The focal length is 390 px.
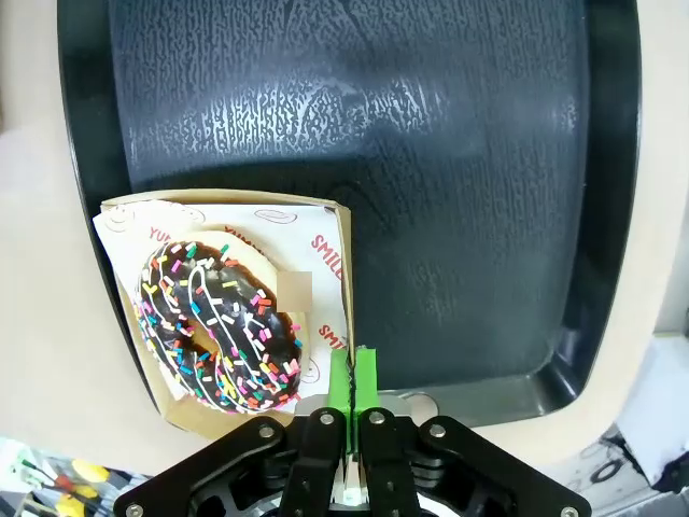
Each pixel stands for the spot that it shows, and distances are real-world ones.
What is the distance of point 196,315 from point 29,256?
0.565 feet

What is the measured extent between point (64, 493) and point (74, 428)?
0.50m

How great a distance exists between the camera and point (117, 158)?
0.18m

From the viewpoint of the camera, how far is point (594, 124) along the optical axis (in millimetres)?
169

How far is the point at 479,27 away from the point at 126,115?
18.3 centimetres

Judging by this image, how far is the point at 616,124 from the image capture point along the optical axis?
158 millimetres

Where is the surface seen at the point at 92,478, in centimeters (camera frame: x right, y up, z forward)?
(-45.2, -37.7, 51.5)

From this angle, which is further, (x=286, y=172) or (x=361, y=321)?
(x=361, y=321)

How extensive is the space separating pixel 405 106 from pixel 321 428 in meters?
0.14

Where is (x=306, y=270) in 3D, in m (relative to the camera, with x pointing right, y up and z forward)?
(-0.016, -0.001, 0.154)

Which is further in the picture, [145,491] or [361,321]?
[361,321]

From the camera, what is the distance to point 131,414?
27.6cm

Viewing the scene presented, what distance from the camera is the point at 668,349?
1204mm

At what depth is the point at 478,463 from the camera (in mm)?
83

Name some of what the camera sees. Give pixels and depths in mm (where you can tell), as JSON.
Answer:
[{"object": "sprinkled dark donut", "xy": [221, 329]}, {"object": "paper-lined cardboard box", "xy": [324, 221], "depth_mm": 143}, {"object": "big black tray", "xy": [452, 162], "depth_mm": 184}]

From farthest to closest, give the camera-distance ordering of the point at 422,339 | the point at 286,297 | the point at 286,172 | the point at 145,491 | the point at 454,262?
the point at 422,339
the point at 454,262
the point at 286,172
the point at 286,297
the point at 145,491

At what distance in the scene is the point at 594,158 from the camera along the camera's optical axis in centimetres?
17.6

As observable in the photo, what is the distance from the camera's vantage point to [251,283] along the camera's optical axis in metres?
0.15
